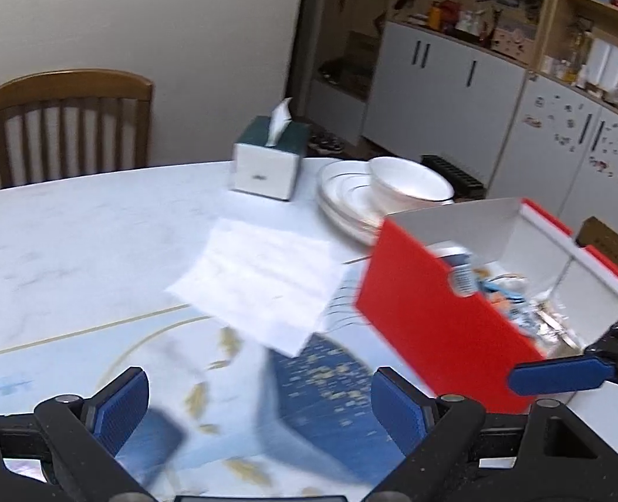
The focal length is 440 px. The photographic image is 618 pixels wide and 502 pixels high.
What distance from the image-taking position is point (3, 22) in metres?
0.791

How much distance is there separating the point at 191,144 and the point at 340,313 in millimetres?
1070

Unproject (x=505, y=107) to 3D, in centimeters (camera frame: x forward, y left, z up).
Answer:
(196.9, -99.5, 71.4)

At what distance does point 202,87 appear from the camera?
1.254 m

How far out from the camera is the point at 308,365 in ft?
1.235

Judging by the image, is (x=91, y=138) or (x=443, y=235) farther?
(x=91, y=138)

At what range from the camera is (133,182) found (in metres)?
0.582

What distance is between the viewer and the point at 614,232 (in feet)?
5.143

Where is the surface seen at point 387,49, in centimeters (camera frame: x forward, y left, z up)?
(250.3, -50.6, 124.6)

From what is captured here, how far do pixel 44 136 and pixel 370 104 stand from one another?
6.996ft

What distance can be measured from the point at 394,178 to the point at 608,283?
0.318 m

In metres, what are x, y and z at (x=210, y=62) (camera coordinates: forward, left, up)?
(1.222, 0.285, 0.572)

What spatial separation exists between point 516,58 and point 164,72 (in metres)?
1.760

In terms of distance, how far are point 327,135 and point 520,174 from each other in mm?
1461

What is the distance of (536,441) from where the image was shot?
0.075m

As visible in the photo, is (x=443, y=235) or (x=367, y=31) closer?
(x=443, y=235)

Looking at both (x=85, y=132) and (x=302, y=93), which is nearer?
(x=85, y=132)

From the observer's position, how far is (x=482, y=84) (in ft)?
6.692

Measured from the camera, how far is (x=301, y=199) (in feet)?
2.078

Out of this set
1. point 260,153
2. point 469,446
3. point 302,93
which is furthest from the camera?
point 302,93

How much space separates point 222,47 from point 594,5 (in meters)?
1.766

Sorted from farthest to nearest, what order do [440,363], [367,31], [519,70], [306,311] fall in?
[367,31], [519,70], [306,311], [440,363]

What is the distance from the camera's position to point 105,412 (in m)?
0.095
